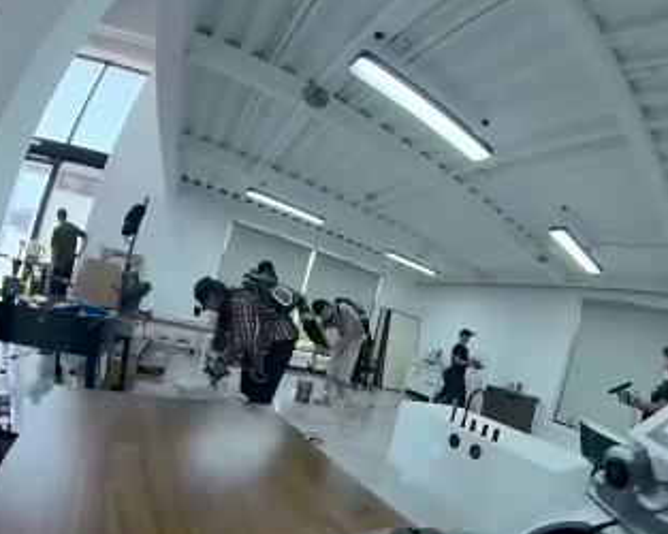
(1) Please verify whether the lens is less than 1.4 metres from point (x=573, y=212).
(a) No
(b) Yes
Solution: (a) No
(2) Please determine how far apart point (x=643, y=477) and point (x=581, y=103) are.
(a) 5.3 metres
(b) 2.6 metres
(c) 1.3 metres
Solution: (b) 2.6 metres
(3) how much deeper in the frame is point (x=372, y=398) than point (x=581, y=103)
(a) 4.3 metres
(b) 1.3 metres
(c) 2.4 metres
(d) 7.9 metres
Solution: (c) 2.4 metres
(4) Camera distance of point (x=643, y=477)?
(a) 0.2 metres
(b) 0.1 metres
Solution: (b) 0.1 metres
